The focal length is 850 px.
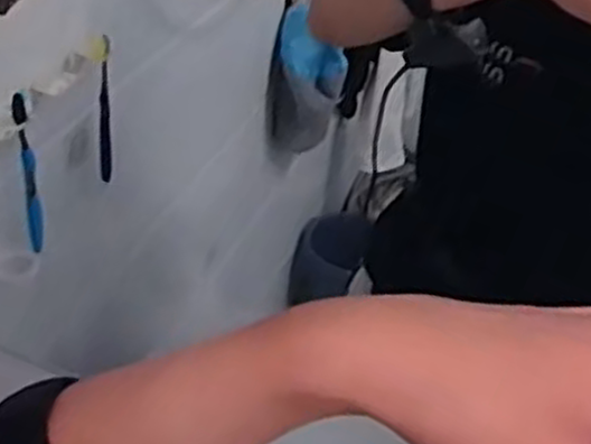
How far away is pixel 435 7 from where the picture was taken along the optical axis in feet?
2.21

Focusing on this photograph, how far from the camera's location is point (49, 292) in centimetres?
130.0

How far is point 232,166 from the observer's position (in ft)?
5.95

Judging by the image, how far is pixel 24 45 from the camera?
79.4 cm

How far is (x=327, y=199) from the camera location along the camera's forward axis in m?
2.53

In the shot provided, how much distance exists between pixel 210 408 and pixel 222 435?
0.01 m

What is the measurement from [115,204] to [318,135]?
0.69 metres

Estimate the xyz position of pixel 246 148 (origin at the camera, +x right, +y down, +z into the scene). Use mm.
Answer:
(-109, -163, 1873)

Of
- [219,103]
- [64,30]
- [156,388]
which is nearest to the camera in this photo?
[156,388]

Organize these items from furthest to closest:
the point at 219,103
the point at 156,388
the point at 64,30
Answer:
the point at 219,103 > the point at 64,30 > the point at 156,388

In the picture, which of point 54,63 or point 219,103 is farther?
point 219,103

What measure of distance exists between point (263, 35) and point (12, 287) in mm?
808

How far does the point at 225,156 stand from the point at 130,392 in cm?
148.5

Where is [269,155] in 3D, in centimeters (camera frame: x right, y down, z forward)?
(-6.4, -16.0, 203.4)

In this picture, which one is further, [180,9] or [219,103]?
[219,103]

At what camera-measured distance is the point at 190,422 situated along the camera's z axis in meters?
0.27

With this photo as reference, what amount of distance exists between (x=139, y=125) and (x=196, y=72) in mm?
169

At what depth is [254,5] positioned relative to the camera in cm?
154.0

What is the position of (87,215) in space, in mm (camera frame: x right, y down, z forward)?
(-316, -10, 1287)

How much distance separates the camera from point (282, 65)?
1787 millimetres

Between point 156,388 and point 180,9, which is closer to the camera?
point 156,388

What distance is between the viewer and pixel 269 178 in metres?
2.09

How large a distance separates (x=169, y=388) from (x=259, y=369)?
0.03 metres
